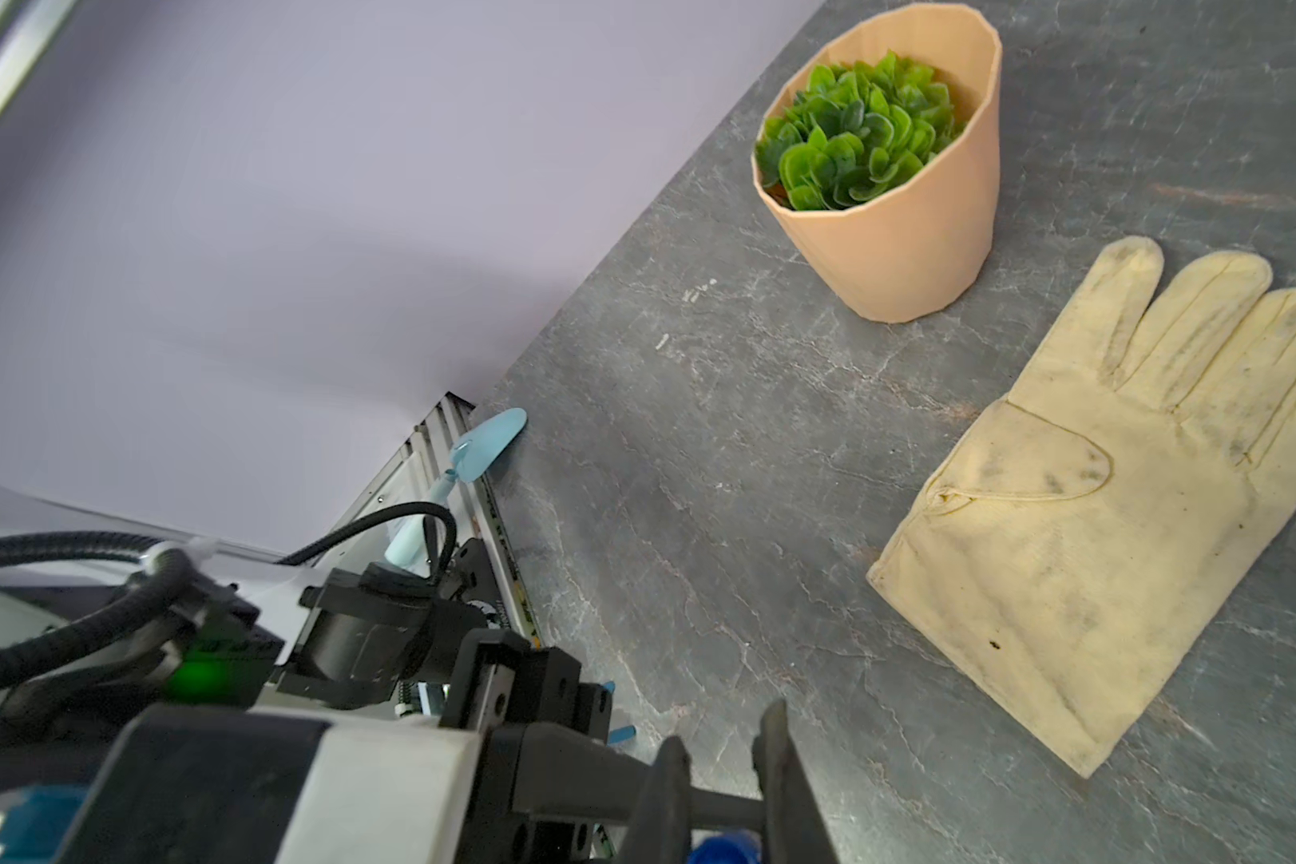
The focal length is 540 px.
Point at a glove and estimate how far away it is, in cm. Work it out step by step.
Pixel: (1082, 533)
Edge pixels: (972, 678), (1267, 293)
Span in the image = √((1267 - 972)² + (678 - 293)²) = 485 px
Physical span ≈ 23.1 cm
Distance from the camera = focal length · physical span / span in the image = 540 · 23.1 / 485 = 25.7 cm
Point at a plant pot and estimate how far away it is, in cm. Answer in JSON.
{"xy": [896, 251], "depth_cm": 29.9}
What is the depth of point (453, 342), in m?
0.622
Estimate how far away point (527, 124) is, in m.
0.527
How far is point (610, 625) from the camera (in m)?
0.413
